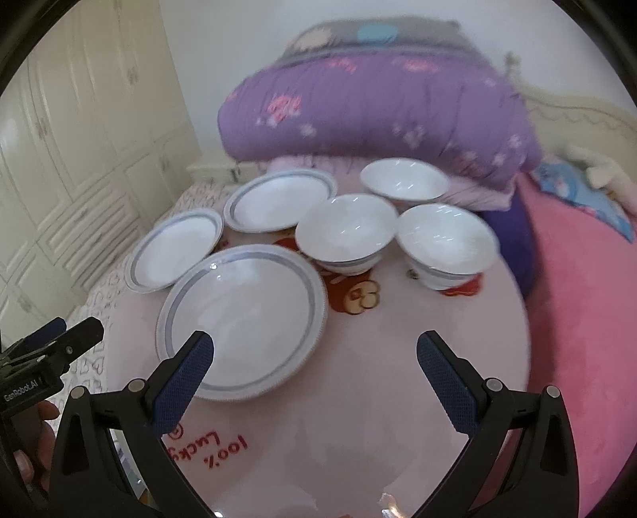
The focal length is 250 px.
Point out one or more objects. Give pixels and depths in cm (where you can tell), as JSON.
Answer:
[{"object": "pink blanket", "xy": [577, 299]}, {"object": "table", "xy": [358, 418], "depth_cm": 17.7}]

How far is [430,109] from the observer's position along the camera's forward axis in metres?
0.429

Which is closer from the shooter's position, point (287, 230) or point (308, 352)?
point (308, 352)

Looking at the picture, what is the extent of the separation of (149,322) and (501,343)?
17.06 inches

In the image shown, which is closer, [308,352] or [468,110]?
[308,352]

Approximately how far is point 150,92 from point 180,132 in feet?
1.563

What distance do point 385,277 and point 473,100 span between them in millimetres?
488

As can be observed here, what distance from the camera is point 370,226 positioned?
0.948ft

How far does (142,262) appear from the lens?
1.195 feet

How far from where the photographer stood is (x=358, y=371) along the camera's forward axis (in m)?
0.209

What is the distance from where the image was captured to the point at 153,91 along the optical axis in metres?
1.240

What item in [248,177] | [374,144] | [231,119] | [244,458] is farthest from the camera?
[248,177]

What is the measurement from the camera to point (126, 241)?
1.461 metres

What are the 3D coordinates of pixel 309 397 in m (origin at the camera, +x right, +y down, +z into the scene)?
(-0.003, 0.122, 0.197)

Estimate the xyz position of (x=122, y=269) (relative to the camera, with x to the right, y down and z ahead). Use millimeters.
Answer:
(-1104, 40, 1102)

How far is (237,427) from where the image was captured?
0.593 feet

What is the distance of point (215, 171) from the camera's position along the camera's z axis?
1408mm

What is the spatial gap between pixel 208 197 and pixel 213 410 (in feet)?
4.504
